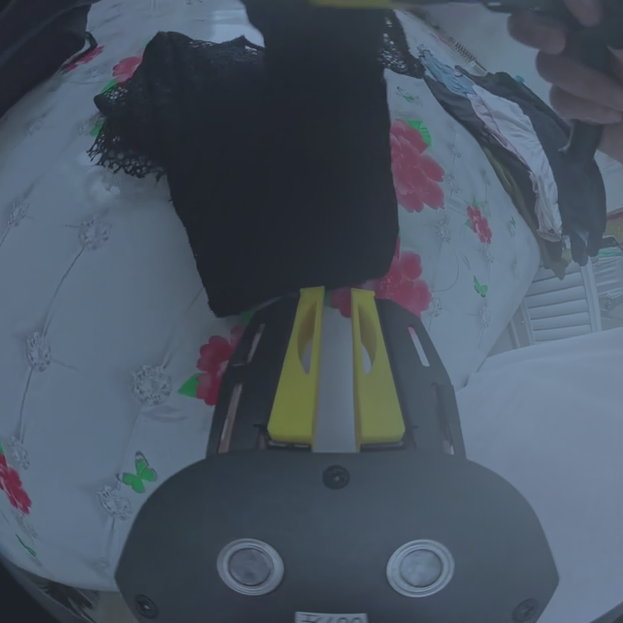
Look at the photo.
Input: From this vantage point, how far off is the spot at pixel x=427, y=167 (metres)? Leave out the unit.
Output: 0.361
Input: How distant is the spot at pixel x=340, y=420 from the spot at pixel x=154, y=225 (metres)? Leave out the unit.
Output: 0.274
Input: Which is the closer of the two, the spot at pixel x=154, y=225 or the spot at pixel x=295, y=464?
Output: spot at pixel x=295, y=464
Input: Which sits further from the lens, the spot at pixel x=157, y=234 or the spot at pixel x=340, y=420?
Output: spot at pixel x=340, y=420
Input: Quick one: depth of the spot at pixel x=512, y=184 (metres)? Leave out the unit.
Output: 0.505
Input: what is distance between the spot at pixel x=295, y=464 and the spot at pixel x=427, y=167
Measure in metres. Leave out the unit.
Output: 0.484
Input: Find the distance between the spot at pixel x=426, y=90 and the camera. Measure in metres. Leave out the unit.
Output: 0.452
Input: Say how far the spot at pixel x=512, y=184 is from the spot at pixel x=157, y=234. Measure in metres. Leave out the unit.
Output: 0.883
